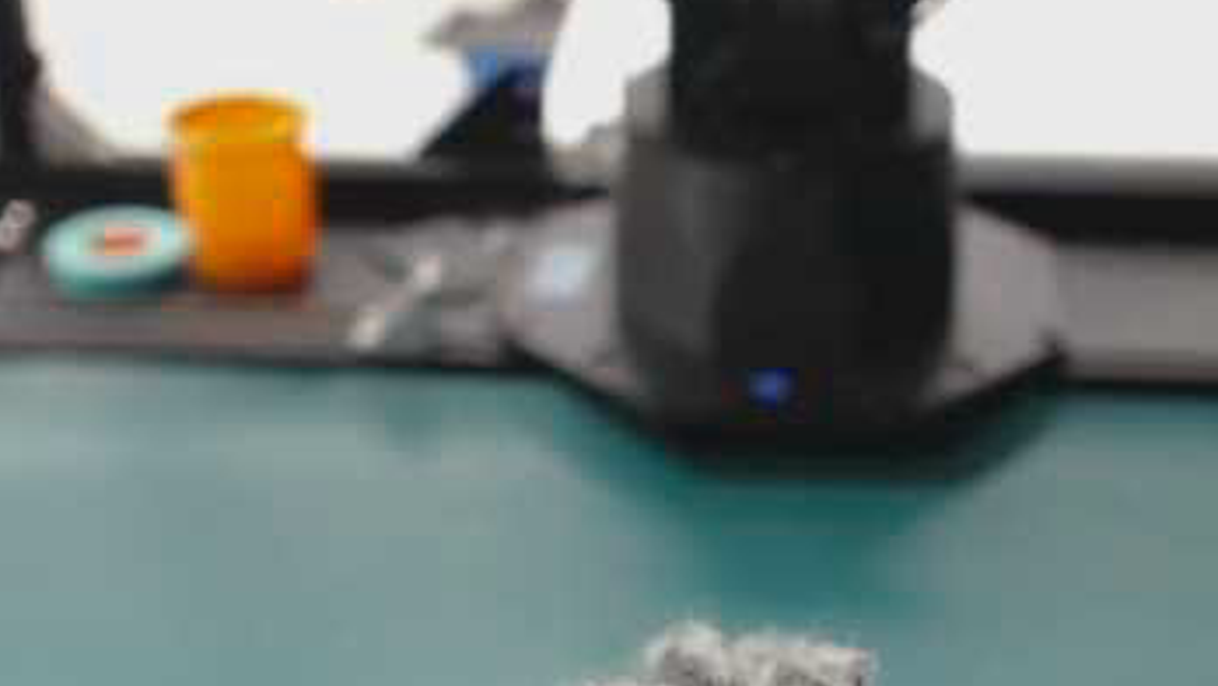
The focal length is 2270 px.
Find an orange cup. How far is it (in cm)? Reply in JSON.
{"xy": [243, 187], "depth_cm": 88.3}
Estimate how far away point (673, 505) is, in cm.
75.7
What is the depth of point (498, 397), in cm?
82.2
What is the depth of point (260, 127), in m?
0.924
